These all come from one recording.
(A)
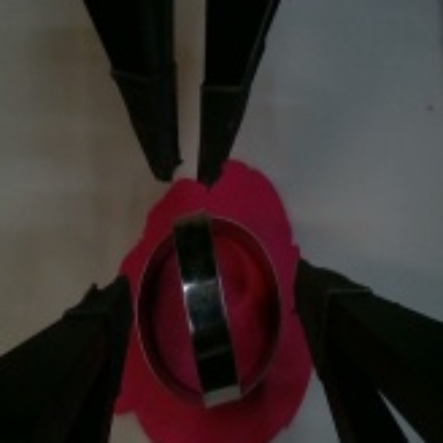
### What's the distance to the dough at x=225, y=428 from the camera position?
Somewhere near 193 millimeters.

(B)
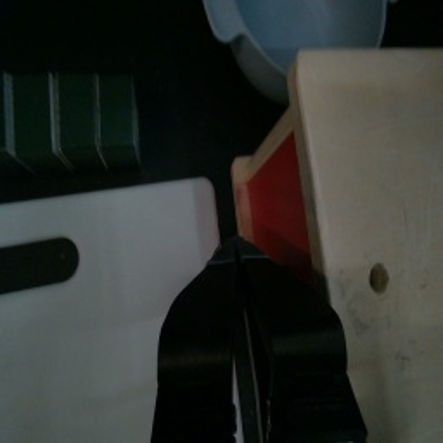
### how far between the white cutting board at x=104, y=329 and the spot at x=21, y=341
It's about 52 millimeters.

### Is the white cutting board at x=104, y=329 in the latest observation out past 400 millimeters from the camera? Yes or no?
no

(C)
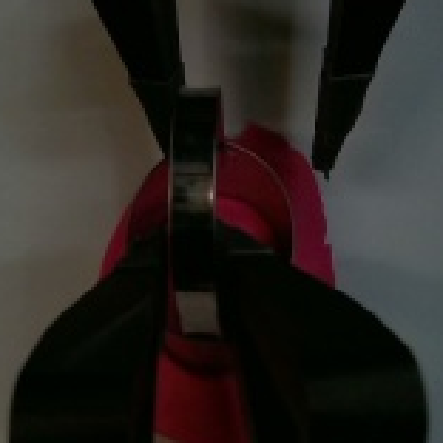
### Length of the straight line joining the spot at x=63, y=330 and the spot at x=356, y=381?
It comes to 53 millimeters.

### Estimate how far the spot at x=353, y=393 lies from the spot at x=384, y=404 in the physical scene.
5 millimeters or so.

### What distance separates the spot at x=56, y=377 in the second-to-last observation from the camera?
Depth: 182 millimeters.

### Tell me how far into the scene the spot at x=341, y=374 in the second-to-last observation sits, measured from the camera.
The camera is 70 millimeters from the spot at x=341, y=374 in the second-to-last observation.

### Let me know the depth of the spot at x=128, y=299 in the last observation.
It's about 97 millimeters away.

